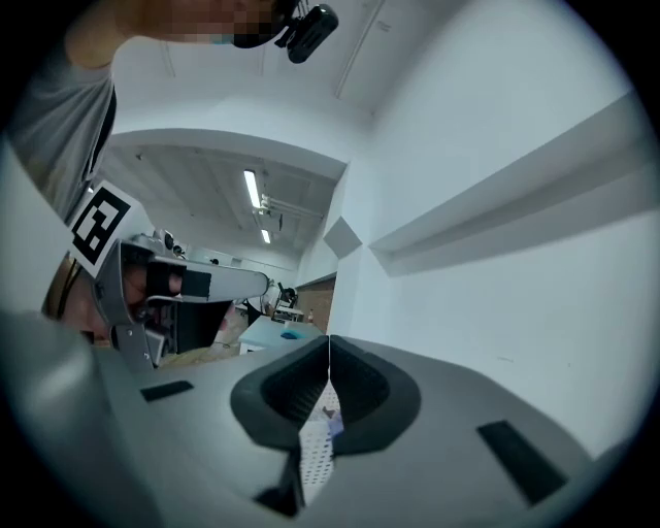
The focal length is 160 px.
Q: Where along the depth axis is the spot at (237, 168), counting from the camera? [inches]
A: 103.4 inches
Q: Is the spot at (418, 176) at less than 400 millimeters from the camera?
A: no
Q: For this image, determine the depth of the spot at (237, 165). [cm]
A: 254.4 centimeters
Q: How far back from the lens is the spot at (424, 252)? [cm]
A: 62.7 centimeters
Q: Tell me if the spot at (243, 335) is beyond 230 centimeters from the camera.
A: no
